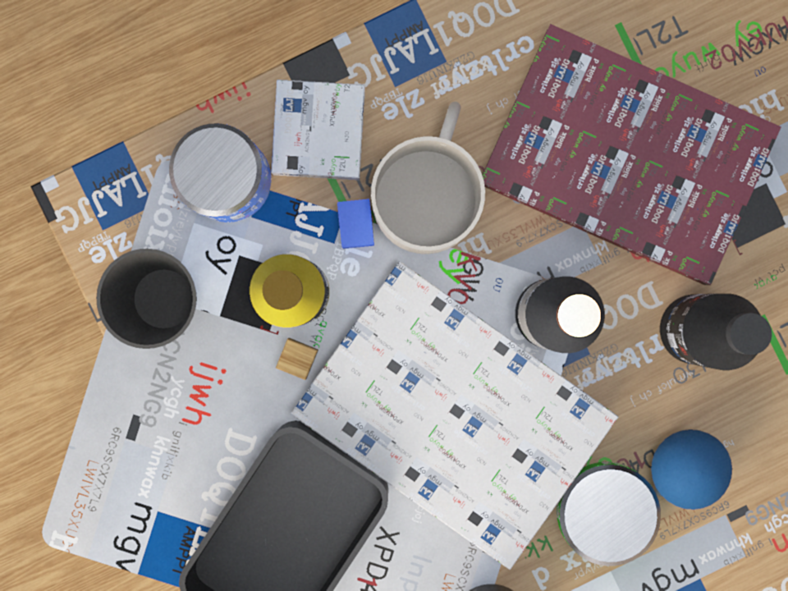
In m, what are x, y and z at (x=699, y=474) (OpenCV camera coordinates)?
(0.250, 0.146, 1.388)

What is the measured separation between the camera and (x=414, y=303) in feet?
4.588

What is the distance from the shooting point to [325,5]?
2112 millimetres

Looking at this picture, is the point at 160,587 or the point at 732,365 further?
the point at 160,587

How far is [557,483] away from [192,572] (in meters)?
0.315

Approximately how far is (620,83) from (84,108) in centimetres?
89.5

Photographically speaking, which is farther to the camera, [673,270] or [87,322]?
[87,322]

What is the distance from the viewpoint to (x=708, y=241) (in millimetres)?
1427

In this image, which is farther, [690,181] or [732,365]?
[690,181]

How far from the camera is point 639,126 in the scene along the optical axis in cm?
142.8

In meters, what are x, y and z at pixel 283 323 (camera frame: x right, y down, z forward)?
(-0.086, 0.022, 1.323)

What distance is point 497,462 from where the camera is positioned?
4.586 feet

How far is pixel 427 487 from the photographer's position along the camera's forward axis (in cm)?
139.8

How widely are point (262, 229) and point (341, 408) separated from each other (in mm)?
174

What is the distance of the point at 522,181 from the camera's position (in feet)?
4.683

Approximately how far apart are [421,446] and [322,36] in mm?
849

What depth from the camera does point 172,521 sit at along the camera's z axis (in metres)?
1.454
